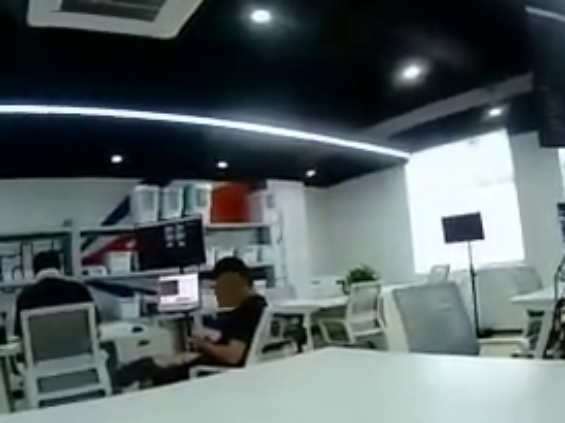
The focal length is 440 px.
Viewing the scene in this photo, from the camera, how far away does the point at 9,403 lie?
207.4 centimetres

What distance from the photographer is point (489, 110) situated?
14.772ft

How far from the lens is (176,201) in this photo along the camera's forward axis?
5.312 meters

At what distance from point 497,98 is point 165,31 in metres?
3.396

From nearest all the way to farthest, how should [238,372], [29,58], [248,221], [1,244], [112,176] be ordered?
[238,372]
[29,58]
[1,244]
[112,176]
[248,221]

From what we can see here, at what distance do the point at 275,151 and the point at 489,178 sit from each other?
2.815 meters

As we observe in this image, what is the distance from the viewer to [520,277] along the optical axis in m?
2.545

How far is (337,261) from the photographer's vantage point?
6615 mm

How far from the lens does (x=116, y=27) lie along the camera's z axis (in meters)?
2.162

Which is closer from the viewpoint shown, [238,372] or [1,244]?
[238,372]

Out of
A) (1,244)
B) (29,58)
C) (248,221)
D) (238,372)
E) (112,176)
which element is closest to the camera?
(238,372)

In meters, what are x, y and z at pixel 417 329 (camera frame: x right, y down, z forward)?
(0.617, 0.538, 1.874)

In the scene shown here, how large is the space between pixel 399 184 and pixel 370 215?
645 millimetres

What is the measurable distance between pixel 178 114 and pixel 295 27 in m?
1.377

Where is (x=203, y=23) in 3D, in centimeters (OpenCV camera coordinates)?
(-60.6, -135.6, 290.4)

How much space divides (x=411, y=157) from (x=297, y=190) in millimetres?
1807

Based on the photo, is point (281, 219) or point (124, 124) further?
point (281, 219)

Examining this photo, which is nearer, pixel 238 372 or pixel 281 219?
pixel 238 372

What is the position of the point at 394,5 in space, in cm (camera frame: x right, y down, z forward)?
(73.4, -149.1, 277.3)

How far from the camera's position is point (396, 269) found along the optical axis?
19.154 ft

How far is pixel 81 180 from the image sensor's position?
5.114m

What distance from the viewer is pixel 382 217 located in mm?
6096

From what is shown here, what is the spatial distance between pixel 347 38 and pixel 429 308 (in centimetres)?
224.4
